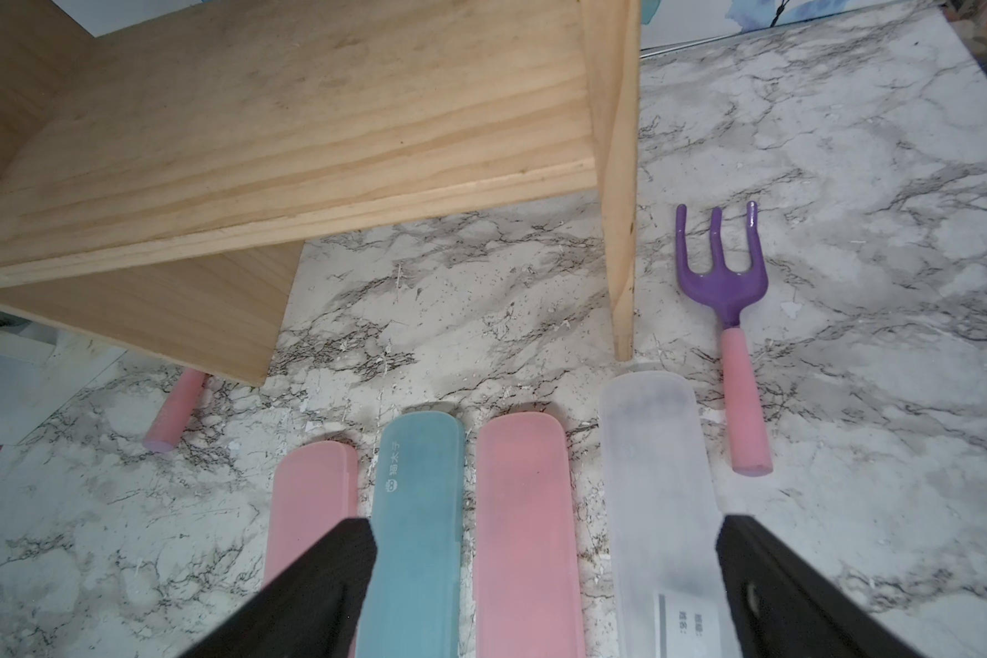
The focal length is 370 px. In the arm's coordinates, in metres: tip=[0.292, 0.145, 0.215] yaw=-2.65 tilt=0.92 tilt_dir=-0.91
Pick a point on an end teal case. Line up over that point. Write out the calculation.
End teal case: pixel (408, 622)
Where the gripper would land: (600, 529)
Gap right in the image ≈ -0.146 m
Gap up in the image ≈ -0.060 m
Image right, in the arm's axes = (cos(yaw), sin(yaw)) = (cos(-2.65), sin(-2.65)) = (-0.882, -0.472)
Image up, in the arm's axes = (-sin(yaw), cos(yaw)) = (0.472, -0.882)
Move = gap right * image right + gap up * image up = -0.146 * (-0.882, -0.472) + (-0.060) * (0.472, -0.882) = (0.100, 0.122) m
New position = tip + move = (0.292, 0.145) + (0.100, 0.122) = (0.392, 0.267) m
Distance to move = sqrt(0.100^2 + 0.122^2) = 0.158 m
Lined up to begin with (within 0.02 m)? 0.158 >= 0.02, so no
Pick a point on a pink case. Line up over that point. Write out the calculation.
Pink case: pixel (526, 578)
Where the gripper would land: (600, 529)
Gap right in the image ≈ -0.055 m
Gap up in the image ≈ -0.031 m
Image right, in the arm's axes = (cos(yaw), sin(yaw)) = (cos(-2.65), sin(-2.65)) = (-0.882, -0.472)
Image up, in the arm's axes = (-sin(yaw), cos(yaw)) = (0.472, -0.882)
Move = gap right * image right + gap up * image up = -0.055 * (-0.882, -0.472) + (-0.031) * (0.472, -0.882) = (0.034, 0.053) m
New position = tip + move = (0.292, 0.145) + (0.034, 0.053) = (0.326, 0.198) m
Distance to move = sqrt(0.034^2 + 0.053^2) = 0.063 m
Lined up to begin with (within 0.02 m)? 0.063 >= 0.02, so no
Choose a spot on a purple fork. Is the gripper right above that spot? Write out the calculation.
Purple fork: pixel (726, 289)
Where the gripper would land: (600, 529)
Gap right in the image ≈ 0.118 m
Gap up in the image ≈ 0.173 m
Image right, in the arm's axes = (cos(yaw), sin(yaw)) = (cos(-2.65), sin(-2.65)) = (-0.882, -0.472)
Image up, in the arm's axes = (-sin(yaw), cos(yaw)) = (0.472, -0.882)
Move = gap right * image right + gap up * image up = 0.118 * (-0.882, -0.472) + 0.173 * (0.472, -0.882) = (-0.022, -0.208) m
New position = tip + move = (0.292, 0.145) + (-0.022, -0.208) = (0.270, -0.063) m
Distance to move = sqrt((-0.022)^2 + (-0.208)^2) = 0.209 m
Lined up (within 0.02 m)? 0.209 >= 0.02, so no
